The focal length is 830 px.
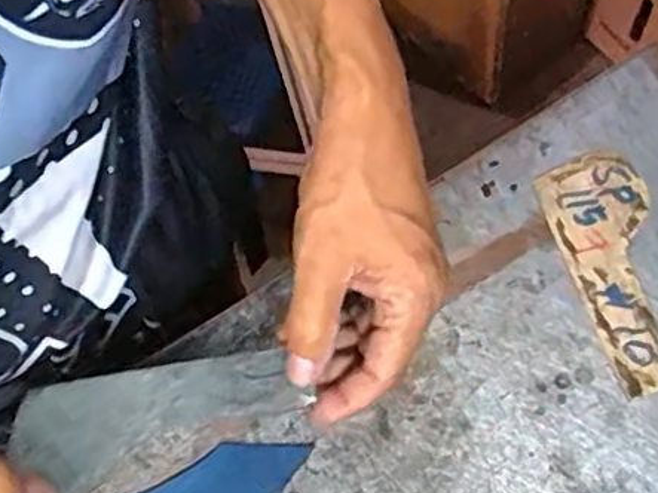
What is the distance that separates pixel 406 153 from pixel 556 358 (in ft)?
0.485

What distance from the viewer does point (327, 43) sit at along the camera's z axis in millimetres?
349

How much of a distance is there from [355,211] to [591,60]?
1.327 meters

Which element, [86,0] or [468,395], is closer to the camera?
[86,0]

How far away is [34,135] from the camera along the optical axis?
0.290 metres

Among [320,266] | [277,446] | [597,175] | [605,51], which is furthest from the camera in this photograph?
[605,51]

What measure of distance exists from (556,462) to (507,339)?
0.217 feet

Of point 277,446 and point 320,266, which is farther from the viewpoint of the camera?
point 277,446

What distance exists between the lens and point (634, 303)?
427 millimetres

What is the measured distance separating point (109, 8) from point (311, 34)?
108mm

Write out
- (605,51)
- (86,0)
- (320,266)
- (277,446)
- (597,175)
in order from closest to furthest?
(86,0) < (320,266) < (277,446) < (597,175) < (605,51)

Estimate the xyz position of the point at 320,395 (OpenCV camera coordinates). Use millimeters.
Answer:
(-4, 65, 358)

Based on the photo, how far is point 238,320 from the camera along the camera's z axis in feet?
1.410

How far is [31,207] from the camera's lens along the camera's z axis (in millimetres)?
320

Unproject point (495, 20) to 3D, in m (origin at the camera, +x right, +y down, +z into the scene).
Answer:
(0.270, -0.364, 1.366)

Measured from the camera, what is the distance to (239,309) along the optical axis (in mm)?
432

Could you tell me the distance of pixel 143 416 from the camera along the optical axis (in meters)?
0.358

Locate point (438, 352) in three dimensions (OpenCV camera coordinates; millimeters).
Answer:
(57, 55, 423)

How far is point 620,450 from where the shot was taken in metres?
0.401

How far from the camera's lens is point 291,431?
41.0 centimetres

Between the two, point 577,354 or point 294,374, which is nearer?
point 294,374

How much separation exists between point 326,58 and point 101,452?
0.190 meters

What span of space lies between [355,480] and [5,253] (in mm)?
193
